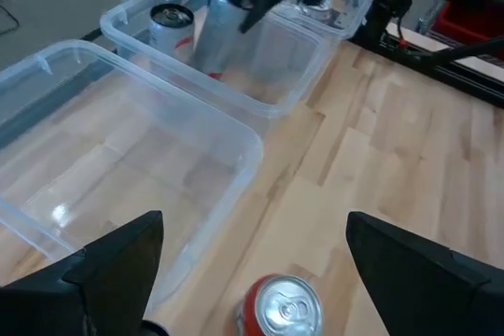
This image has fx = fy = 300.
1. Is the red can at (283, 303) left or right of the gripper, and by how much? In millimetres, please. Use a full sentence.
To line the gripper up with the red can at (283, 303), it needs to move 32 millimetres right.
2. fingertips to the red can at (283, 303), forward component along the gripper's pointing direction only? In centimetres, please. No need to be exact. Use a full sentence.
The gripper's remaining advance to be level with the red can at (283, 303) is 9 centimetres.
